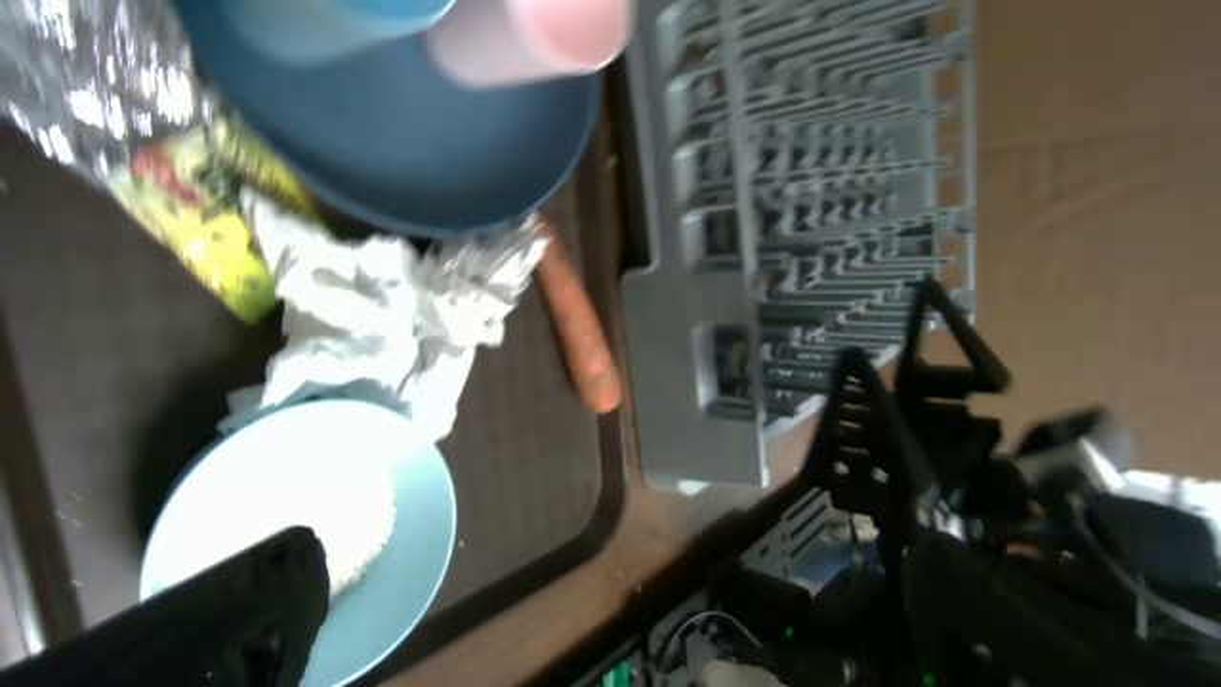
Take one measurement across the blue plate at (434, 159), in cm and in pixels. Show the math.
Real size: about 15.8 cm
Opposite edges: (226, 93), (570, 170)
Size in pixels = sqrt((570 - 226)^2 + (170 - 93)^2) = 353 px
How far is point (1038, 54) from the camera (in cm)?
74.4
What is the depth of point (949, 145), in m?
0.727
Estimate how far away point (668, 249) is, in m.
0.397
